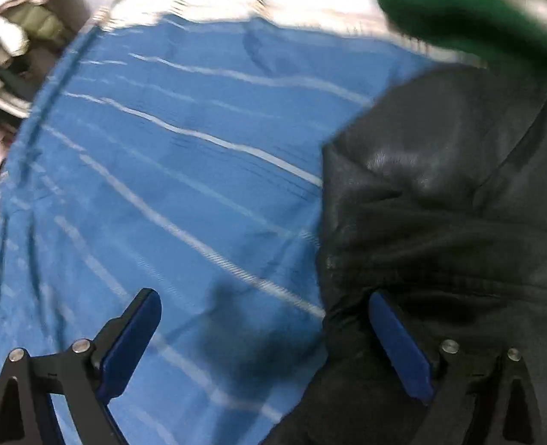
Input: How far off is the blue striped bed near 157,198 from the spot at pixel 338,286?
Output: approximately 14.8 cm
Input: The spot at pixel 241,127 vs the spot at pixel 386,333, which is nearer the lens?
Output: the spot at pixel 386,333
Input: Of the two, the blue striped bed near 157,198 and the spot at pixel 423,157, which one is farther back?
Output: the blue striped bed near 157,198
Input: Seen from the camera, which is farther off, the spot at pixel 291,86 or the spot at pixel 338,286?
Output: the spot at pixel 291,86
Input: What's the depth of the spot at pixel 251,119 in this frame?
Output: approximately 18.7 cm
